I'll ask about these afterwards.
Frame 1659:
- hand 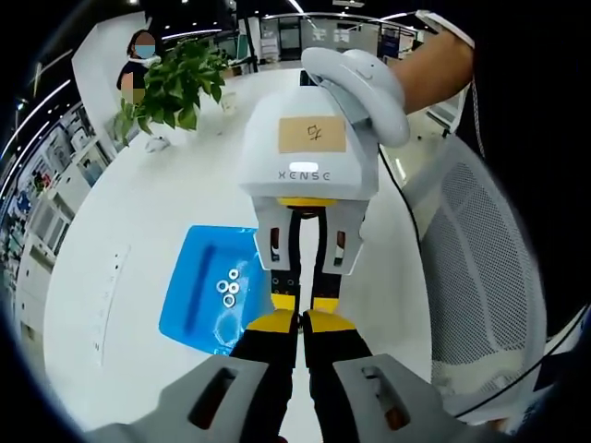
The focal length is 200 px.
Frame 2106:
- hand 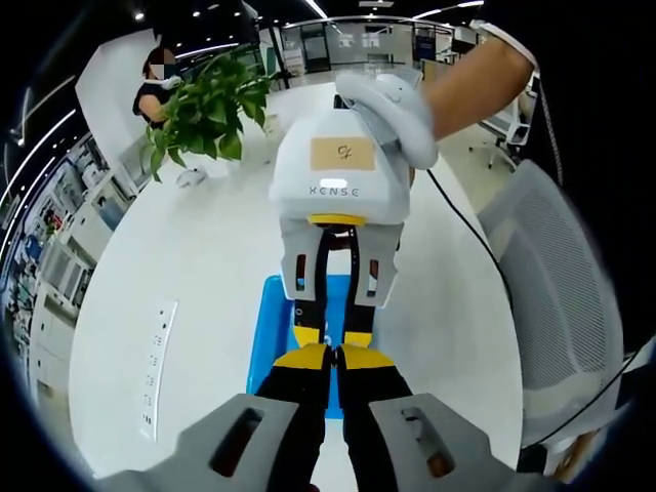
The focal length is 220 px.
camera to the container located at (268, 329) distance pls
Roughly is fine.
25 centimetres
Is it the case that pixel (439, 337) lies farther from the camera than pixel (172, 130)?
No
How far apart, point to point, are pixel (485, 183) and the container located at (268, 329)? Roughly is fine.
194 centimetres
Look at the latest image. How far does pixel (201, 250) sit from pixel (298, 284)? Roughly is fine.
34 centimetres
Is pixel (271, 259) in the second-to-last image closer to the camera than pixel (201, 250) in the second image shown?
Yes
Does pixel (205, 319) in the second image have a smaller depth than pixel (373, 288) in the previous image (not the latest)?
No
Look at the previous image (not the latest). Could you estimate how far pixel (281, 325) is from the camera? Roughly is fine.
9 centimetres
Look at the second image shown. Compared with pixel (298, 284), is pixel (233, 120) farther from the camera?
Yes
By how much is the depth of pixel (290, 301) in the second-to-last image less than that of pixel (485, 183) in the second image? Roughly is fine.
130 centimetres
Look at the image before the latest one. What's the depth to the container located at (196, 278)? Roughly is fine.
26 centimetres
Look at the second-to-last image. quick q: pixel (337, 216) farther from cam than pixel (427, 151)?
No
